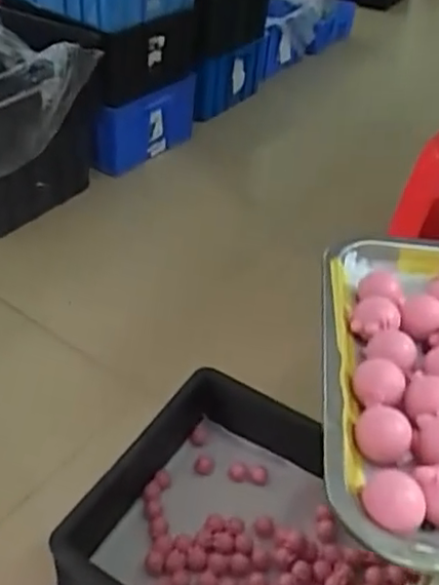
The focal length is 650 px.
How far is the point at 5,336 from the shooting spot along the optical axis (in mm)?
1494

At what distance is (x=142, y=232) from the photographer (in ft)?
6.782

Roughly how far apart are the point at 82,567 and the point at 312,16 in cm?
232.4

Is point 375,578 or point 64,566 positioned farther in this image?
point 375,578

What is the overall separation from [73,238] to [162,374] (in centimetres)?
53.2

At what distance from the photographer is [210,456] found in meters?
1.102

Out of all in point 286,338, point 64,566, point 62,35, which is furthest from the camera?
point 286,338

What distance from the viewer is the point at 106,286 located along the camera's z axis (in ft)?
6.890

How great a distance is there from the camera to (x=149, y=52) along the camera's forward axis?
181.4 cm

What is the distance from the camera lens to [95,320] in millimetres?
2093

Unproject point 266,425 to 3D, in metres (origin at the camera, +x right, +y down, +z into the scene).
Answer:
(0.075, 0.217, 1.072)

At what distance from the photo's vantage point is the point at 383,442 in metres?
0.362

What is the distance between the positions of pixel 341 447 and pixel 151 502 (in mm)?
745

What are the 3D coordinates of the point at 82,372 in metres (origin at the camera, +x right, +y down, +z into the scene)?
(-0.303, 0.175, 1.412)

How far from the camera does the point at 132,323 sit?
6.836 ft

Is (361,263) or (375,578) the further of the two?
(375,578)

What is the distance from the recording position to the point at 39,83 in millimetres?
1458

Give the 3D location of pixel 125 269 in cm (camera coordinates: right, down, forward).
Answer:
(-30.8, -7.6, 209.2)

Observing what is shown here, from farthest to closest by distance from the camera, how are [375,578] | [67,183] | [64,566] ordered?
[67,183] → [375,578] → [64,566]

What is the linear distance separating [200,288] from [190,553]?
116.4cm

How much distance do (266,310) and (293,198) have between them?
35.8cm

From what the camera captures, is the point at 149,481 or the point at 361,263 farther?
the point at 149,481

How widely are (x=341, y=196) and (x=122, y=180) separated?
0.679 m
